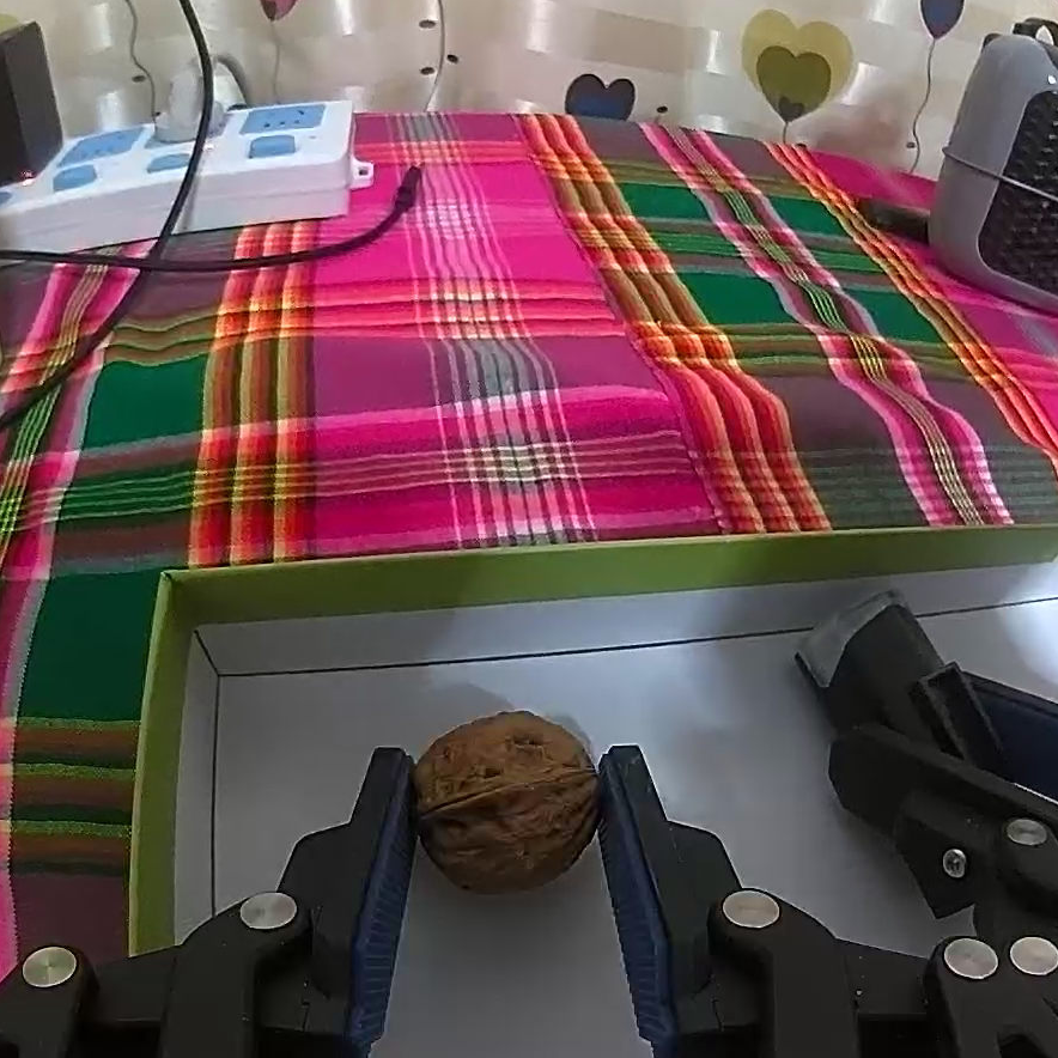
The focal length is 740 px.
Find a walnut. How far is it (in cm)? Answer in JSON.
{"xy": [508, 785], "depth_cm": 10.5}
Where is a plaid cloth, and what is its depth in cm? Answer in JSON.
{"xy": [608, 332], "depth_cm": 21.9}
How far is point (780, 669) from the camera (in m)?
0.150
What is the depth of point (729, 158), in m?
0.326
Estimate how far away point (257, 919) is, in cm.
7.5
